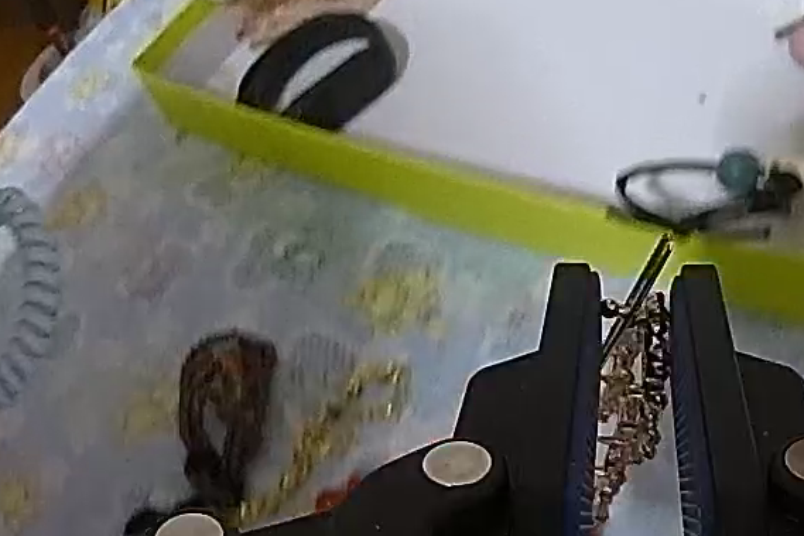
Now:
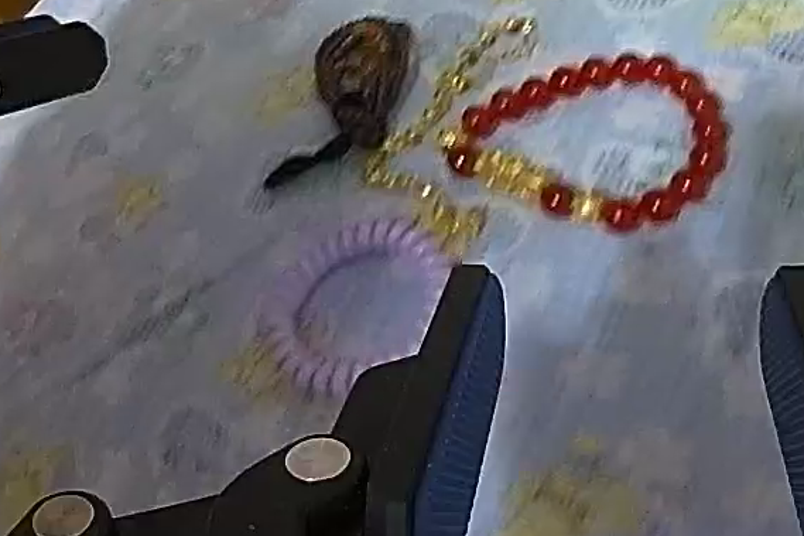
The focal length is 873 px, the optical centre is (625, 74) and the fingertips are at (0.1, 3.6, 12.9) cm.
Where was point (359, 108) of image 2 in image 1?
[210, 471]
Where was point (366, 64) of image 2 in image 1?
[227, 396]
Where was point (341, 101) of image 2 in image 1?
[194, 453]
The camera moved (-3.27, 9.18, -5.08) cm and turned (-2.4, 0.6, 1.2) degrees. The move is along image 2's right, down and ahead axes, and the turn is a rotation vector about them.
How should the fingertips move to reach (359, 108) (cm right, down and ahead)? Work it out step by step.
Match in image 1: (210, 471)
Lens distortion: too large to triangulate
Estimated depth ≈ 25.8 cm
Right of the camera ≈ -8.1 cm
Down from the camera ≈ 1.0 cm
From the fingertips = (right, down, depth) - fingertips = (-8.1, 1.0, 25.8) - (0.1, 3.6, 12.9) = (-8.2, -2.6, 12.9) cm
Between the fingers? no
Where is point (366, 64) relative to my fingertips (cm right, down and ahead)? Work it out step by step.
Match in image 1: (227, 396)
Lens distortion: too large to triangulate
Estimated depth ≈ 27.2 cm
Right of the camera ≈ -8.3 cm
Down from the camera ≈ -0.3 cm
From the fingertips = (right, down, depth) - fingertips = (-8.3, -0.3, 27.2) - (0.1, 3.6, 12.9) = (-8.4, -3.9, 14.3) cm
Between the fingers? no
